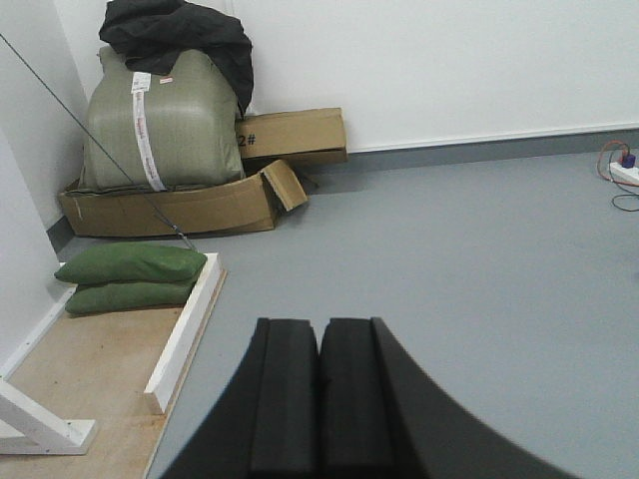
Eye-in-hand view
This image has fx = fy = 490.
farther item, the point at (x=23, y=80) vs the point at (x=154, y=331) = point at (x=23, y=80)
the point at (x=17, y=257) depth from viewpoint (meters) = 1.55
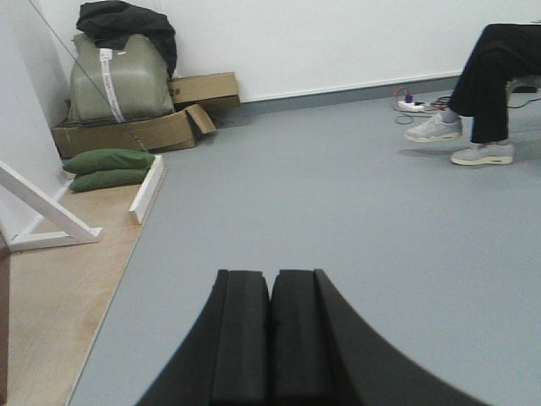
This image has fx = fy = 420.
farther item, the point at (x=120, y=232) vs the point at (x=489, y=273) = point at (x=120, y=232)
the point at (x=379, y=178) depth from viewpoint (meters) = 2.10
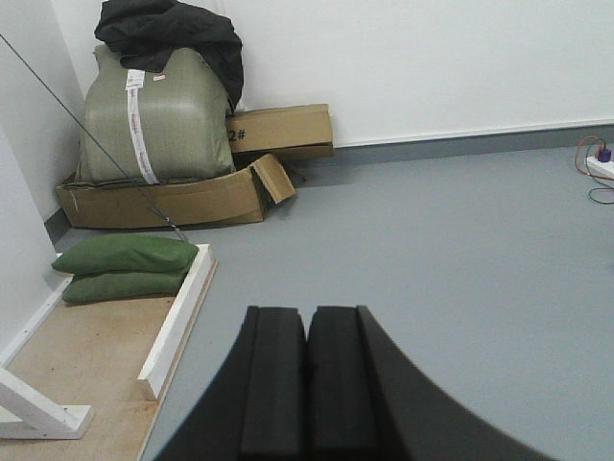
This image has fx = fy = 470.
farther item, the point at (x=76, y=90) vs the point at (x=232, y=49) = point at (x=76, y=90)
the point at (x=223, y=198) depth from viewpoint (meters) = 1.98
